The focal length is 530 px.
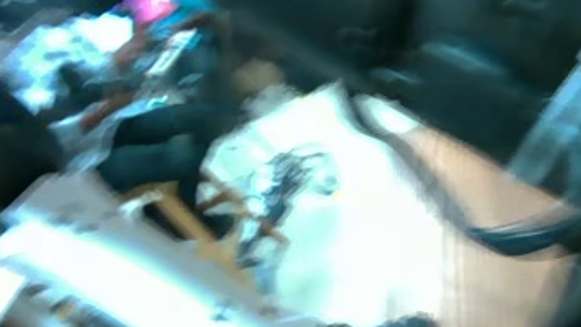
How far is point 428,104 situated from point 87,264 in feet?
0.85

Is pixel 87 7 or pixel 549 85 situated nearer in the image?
pixel 549 85

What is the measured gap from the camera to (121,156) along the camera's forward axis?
67.82 inches

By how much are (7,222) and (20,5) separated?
0.648 ft

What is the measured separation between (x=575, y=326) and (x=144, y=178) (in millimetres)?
1735

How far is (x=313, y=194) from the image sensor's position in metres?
2.62

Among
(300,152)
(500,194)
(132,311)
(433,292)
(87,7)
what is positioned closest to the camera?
(87,7)

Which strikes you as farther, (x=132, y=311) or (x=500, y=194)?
(x=500, y=194)

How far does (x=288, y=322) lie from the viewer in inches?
12.65

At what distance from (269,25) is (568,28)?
0.06 meters

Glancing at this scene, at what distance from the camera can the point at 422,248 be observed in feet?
1.99

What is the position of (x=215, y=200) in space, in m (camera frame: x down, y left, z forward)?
(0.162, 0.307, 2.282)

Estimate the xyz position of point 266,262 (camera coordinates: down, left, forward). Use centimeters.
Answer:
(44.7, 10.3, 237.6)

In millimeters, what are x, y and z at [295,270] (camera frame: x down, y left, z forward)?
(449, -25, 2192)

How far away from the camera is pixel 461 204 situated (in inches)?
24.69

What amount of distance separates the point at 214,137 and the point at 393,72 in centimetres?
195.0

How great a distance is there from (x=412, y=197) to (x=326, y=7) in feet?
2.02

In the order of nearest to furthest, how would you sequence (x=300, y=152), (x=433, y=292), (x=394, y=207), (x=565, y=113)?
(x=565, y=113), (x=433, y=292), (x=394, y=207), (x=300, y=152)

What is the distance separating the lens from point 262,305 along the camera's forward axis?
0.33m

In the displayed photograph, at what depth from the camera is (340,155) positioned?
278.0 cm

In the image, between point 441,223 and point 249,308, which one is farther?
point 441,223

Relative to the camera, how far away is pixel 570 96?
3.09 inches

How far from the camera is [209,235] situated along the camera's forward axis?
2.10m
